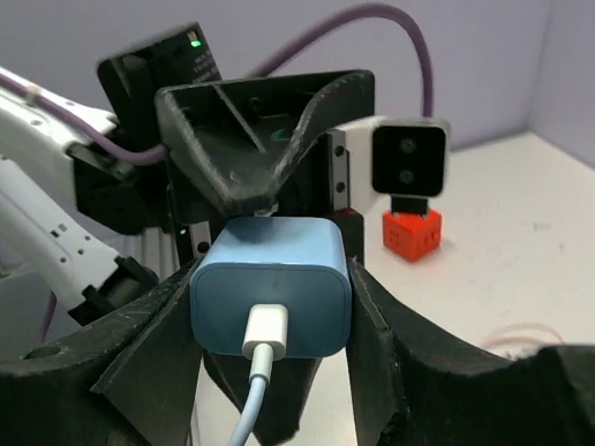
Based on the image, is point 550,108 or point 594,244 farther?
point 550,108

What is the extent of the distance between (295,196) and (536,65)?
78.0 cm

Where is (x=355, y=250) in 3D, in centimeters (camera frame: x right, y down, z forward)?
(3.3, 1.6, 25.9)

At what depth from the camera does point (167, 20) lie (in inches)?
24.17

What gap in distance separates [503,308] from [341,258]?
0.505 metres

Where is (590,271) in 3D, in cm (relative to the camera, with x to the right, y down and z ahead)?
(37.9, 6.2, 58.7)

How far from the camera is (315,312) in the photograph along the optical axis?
0.118 m

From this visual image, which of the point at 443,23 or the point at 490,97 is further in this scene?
the point at 490,97

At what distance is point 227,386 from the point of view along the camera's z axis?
0.630ft

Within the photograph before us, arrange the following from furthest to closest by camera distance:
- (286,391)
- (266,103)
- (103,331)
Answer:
(266,103)
(286,391)
(103,331)

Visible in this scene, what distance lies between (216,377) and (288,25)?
58.6cm

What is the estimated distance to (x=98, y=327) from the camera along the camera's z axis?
9.0cm

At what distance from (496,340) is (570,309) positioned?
0.105 metres

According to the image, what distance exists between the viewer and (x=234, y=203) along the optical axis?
0.126 m

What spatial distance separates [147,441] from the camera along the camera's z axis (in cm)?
8.6

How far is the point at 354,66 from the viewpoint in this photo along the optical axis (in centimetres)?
72.8

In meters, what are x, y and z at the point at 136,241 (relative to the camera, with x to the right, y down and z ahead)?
(-0.274, 0.031, 0.766)

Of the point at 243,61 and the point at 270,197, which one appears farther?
the point at 243,61

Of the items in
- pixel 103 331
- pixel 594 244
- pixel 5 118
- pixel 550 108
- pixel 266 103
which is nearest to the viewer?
pixel 103 331

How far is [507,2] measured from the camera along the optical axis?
74.2 centimetres

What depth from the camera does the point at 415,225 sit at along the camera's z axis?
2.041 ft

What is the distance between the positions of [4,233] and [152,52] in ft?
0.964

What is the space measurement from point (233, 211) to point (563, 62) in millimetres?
841
